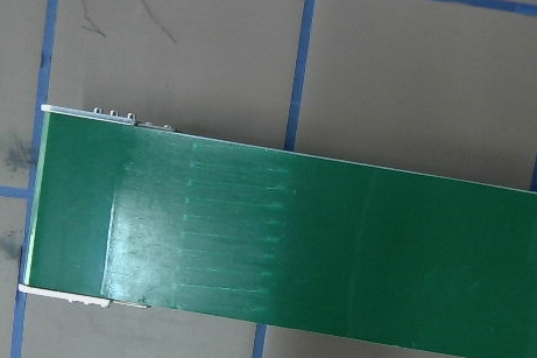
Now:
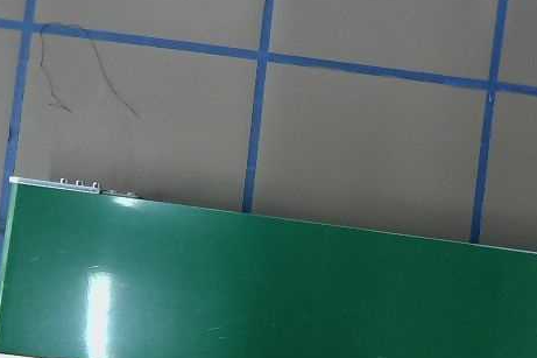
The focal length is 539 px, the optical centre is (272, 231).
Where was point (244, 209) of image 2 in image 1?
[286, 146]
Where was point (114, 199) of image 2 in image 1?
[150, 133]
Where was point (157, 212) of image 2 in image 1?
[194, 148]
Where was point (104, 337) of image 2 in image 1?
[138, 275]
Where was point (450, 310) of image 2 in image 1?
[505, 264]
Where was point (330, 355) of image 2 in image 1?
[372, 304]
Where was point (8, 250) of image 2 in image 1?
[41, 182]
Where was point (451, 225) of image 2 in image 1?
[511, 171]
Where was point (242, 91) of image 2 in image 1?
[289, 16]
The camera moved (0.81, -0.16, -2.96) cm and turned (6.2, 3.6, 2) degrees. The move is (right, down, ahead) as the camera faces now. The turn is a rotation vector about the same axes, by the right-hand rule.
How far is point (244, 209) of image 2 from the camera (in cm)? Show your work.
Match in image 1: (286, 146)
Lens distortion: small
Corrected for the turn = (286, 146) rotated by (-6.2, -3.6, -2) degrees = (250, 205)
Disparity in x = 250 - 244 = 6 px, too small to triangulate
Estimated depth: about 55.5 cm
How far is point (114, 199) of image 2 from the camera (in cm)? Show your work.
Match in image 1: (150, 133)
Lens distortion: small
Corrected for the turn = (150, 133) rotated by (-6.2, -3.6, -2) degrees = (113, 196)
Disparity in y = 196 - 199 = -3 px, too small to triangulate
Estimated depth: about 47.6 cm
